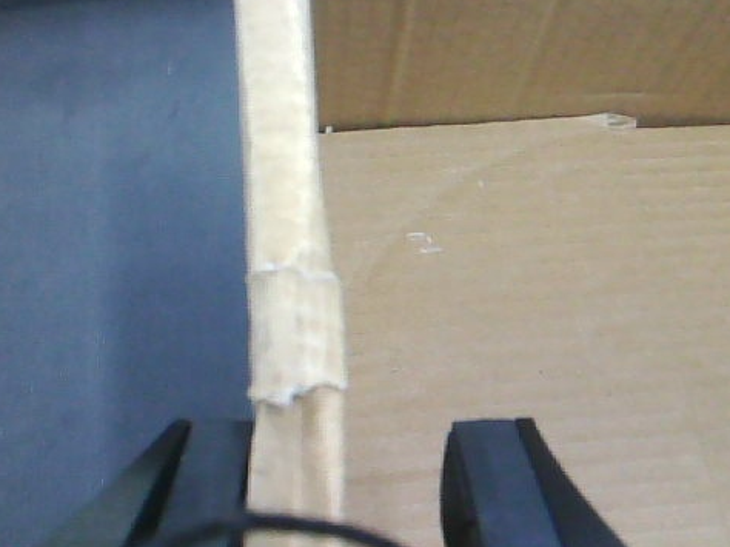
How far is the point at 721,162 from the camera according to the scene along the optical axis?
13.98 inches

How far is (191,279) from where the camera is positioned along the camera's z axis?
1.897 ft

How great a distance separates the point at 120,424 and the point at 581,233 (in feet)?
1.161

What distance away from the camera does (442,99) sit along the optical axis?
329 millimetres

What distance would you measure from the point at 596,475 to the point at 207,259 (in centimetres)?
36.9

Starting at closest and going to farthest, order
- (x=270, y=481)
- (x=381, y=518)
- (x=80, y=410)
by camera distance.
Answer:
(x=270, y=481), (x=381, y=518), (x=80, y=410)

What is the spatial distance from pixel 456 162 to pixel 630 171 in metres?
0.079

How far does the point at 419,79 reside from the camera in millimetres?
314

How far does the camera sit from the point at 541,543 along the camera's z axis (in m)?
0.082

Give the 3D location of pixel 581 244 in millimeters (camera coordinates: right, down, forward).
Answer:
(92, -13, 328)

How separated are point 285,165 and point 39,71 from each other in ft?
2.374

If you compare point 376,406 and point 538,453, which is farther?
point 376,406

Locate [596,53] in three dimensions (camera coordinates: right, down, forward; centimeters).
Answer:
(9.4, -8.9, 31.2)

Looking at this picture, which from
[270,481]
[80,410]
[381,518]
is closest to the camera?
[270,481]

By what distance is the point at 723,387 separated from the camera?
30.6 centimetres

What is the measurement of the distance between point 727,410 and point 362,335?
0.468 ft

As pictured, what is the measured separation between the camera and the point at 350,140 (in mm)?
344

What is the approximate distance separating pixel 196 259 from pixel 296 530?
51.5cm

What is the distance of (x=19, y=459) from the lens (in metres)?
0.526

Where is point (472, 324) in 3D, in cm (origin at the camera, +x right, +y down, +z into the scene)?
(4.2, 2.0, 30.7)

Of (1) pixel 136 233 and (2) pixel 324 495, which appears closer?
(2) pixel 324 495

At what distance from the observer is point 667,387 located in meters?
0.304

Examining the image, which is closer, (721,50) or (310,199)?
(310,199)
